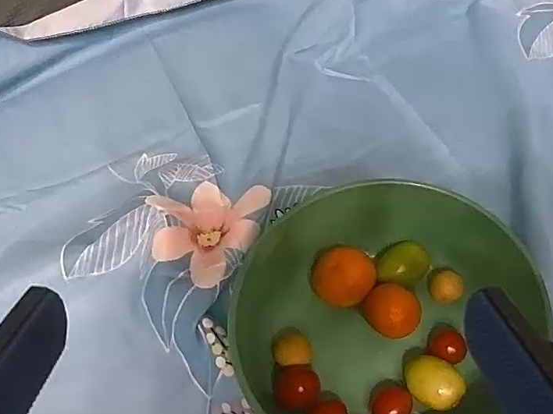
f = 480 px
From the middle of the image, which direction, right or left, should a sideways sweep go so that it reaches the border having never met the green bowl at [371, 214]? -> left
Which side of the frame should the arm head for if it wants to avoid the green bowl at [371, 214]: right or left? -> left
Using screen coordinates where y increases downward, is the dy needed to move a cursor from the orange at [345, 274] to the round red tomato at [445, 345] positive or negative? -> positive
